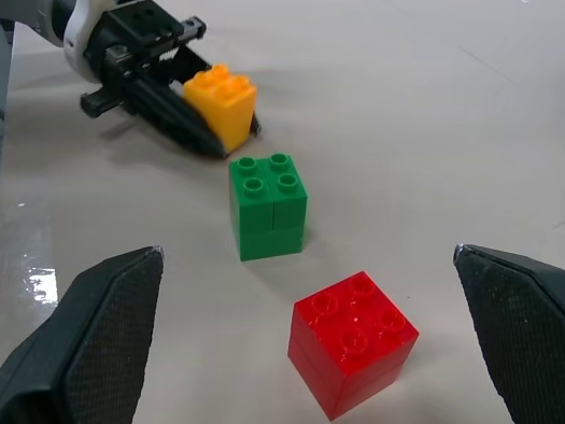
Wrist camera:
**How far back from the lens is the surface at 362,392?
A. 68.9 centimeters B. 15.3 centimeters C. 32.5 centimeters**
B

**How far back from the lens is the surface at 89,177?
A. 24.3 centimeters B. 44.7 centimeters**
A

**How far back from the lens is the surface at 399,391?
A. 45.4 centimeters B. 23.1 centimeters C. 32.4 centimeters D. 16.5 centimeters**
D

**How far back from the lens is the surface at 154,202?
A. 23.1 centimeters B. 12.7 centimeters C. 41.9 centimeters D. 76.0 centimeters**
A

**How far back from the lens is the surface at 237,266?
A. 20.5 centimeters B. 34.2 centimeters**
A

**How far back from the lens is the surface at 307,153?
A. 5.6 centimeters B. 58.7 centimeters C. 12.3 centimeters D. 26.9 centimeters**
D

